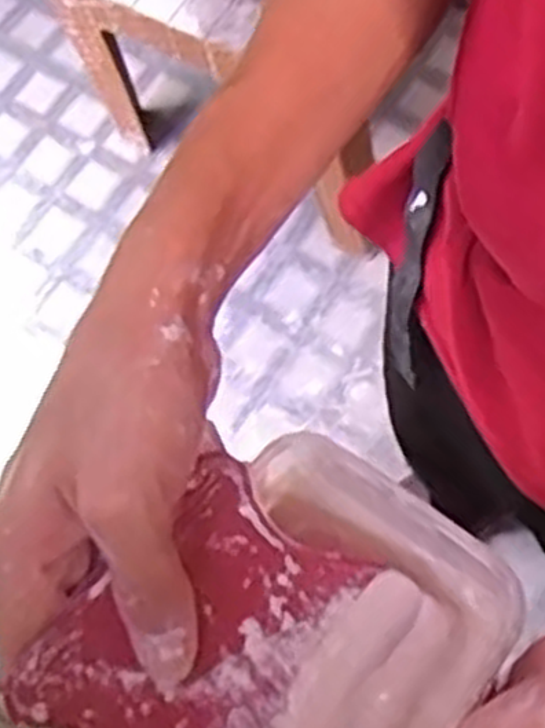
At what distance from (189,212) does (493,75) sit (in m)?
0.12

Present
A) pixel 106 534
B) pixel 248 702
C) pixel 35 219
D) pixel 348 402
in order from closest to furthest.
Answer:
pixel 106 534, pixel 248 702, pixel 348 402, pixel 35 219

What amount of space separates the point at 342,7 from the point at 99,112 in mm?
1493

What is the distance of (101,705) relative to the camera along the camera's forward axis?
333mm

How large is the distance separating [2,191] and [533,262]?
1.51 meters

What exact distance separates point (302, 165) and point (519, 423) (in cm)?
16.6

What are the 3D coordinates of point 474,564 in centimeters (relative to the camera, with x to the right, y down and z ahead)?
(7.2, 7.1, 36.8)

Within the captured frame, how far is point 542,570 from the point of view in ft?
4.58

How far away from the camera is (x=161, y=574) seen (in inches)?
12.73

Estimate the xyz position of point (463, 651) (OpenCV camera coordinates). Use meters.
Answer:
(0.068, 0.100, 0.368)

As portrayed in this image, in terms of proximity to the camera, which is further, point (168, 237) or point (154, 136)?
point (154, 136)

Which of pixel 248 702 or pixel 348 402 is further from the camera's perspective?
pixel 348 402

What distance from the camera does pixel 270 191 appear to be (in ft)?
1.21

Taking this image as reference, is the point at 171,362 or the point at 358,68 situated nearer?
the point at 171,362

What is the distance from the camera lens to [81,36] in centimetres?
145.3

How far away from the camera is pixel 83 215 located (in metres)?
1.74

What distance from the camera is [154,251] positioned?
1.088 ft

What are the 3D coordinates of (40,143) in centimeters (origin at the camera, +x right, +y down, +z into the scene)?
(-39.9, -38.5, 179.0)

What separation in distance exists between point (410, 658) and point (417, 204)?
22.4cm

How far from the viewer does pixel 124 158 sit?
5.771 feet

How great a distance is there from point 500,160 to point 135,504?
18.8 cm

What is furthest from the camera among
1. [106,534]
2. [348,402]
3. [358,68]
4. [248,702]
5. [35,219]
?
[35,219]

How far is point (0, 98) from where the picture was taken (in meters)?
1.83
